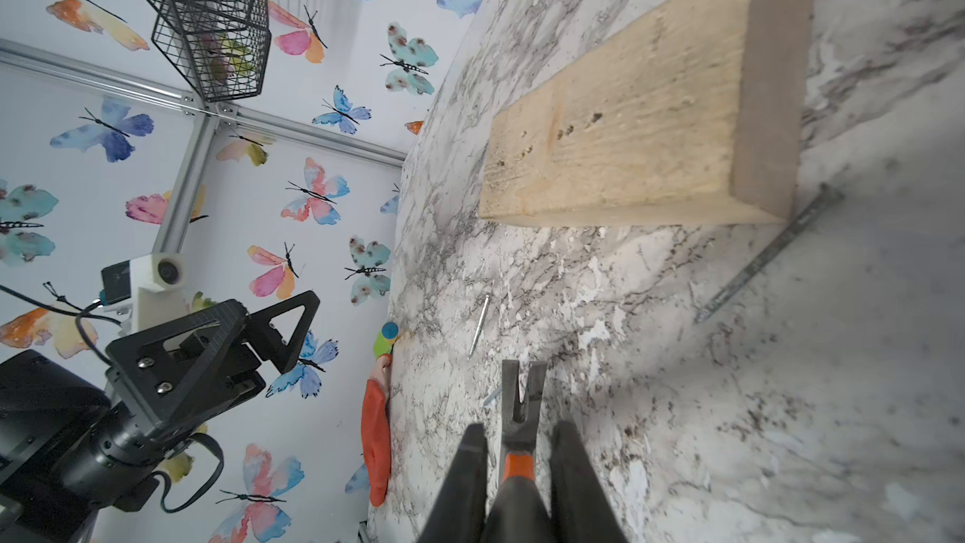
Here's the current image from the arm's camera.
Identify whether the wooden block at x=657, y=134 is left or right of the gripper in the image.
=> Right.
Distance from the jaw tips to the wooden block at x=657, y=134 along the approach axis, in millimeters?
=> 77 millimeters.
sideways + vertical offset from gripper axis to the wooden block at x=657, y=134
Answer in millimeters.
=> Right 55 millimeters, up 61 millimeters.
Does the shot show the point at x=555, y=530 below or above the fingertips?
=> Below.
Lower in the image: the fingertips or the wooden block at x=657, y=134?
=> The fingertips.
